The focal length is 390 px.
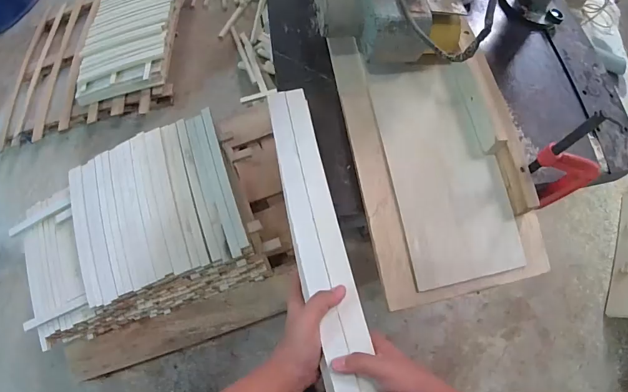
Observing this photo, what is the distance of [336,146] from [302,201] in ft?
0.571

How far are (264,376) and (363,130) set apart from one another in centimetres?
38.9

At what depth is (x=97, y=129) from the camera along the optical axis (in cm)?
147.6

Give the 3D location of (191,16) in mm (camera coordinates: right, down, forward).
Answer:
(-614, -877, 1668)

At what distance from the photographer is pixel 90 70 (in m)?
1.355

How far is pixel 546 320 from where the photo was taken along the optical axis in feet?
3.941

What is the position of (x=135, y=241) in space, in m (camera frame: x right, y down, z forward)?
(-0.472, 0.105, 0.932)

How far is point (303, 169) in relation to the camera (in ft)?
1.580

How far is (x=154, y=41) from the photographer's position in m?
1.388

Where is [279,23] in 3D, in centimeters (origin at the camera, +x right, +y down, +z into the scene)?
(-7.5, -33.2, 69.0)

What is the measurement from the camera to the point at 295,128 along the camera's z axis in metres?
0.513

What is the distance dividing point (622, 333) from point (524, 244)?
1228 mm

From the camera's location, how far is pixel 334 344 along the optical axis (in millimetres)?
380

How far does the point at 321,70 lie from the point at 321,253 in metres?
0.358

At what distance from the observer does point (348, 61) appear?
2.082 feet

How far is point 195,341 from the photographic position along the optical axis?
111.3cm

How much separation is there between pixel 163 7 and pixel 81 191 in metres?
0.902
